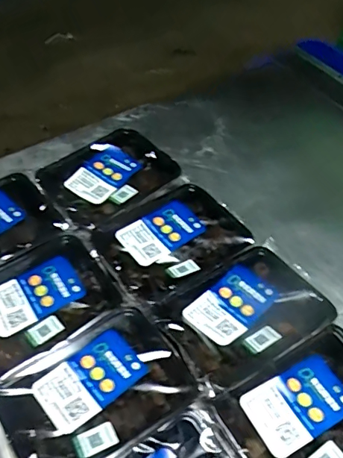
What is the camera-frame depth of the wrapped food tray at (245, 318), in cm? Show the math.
Edges: (184, 356), (301, 276)
True span across the line of sight ≈ 15.3 cm
Apparent span = √((301 − 184)² + (356 − 276)²) = 142 px
Focal length ≈ 450 px
Distance = focal length × true span / apparent span = 450 × 15.3 / 142 = 48.5 cm
